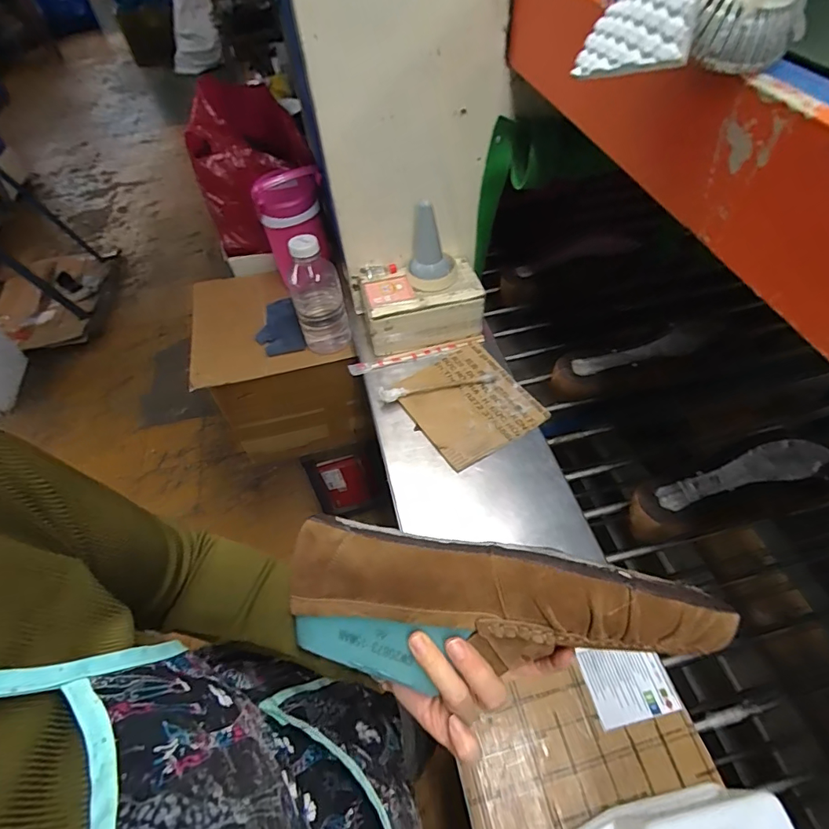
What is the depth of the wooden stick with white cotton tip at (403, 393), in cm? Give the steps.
Opposite edges: (380, 397), (494, 375)
Real span: about 18.4 cm
Span in pixels = sqrt((494 - 380)^2 + (397 - 375)^2) = 116 px
Focal length: about 470 px
Depth = focal length * real span / span in pixels = 470 * 18.4 / 116 = 74.6 cm
